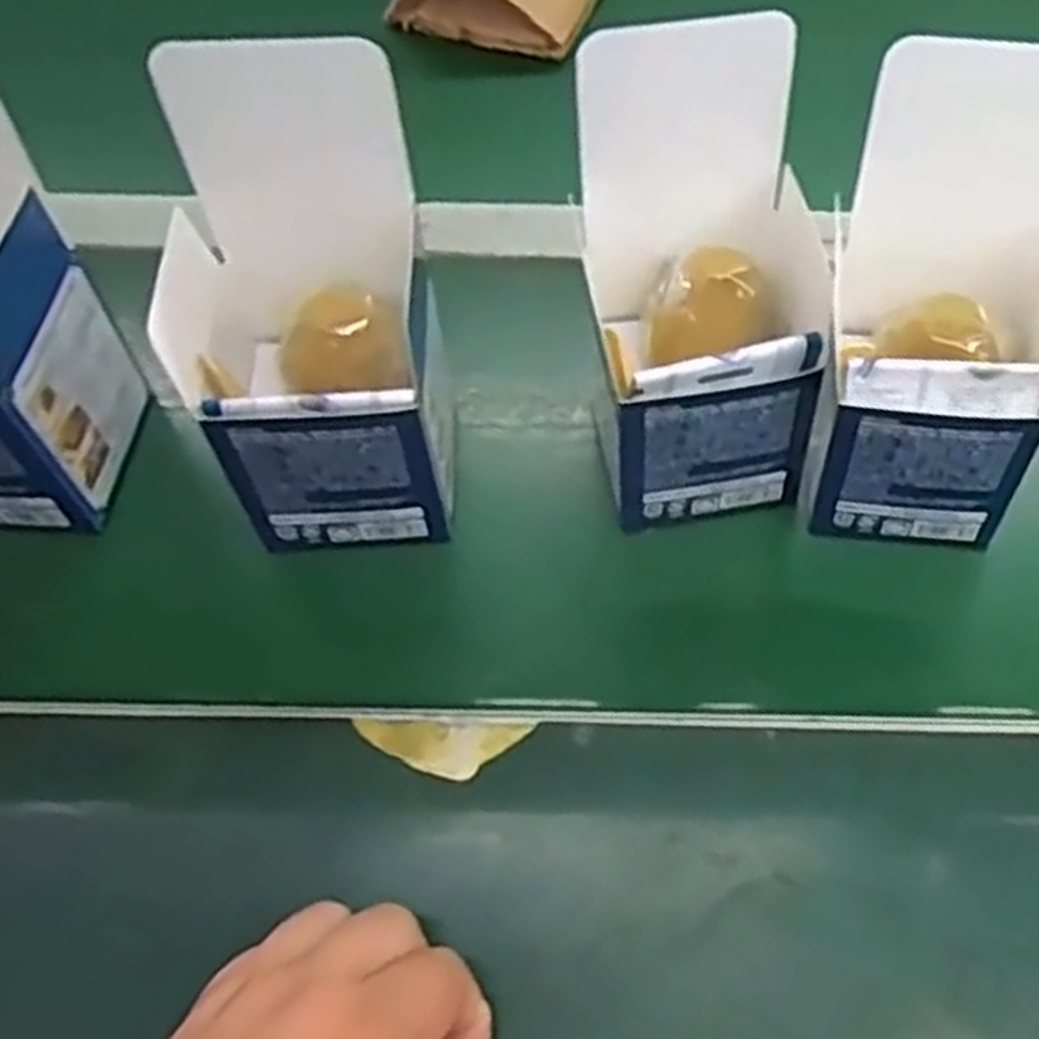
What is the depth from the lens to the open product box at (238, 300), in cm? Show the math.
Edge pixels: (248, 40), (327, 548)
True size parallel to the image plane ≈ 20.0 cm
Size in the image = √((327 - 248)² + (548 - 40)²) = 514 px
Focal length ≈ 1080 px
Depth = focal length × true size / size in the image = 1080 × 20.0 / 514 = 42.0 cm
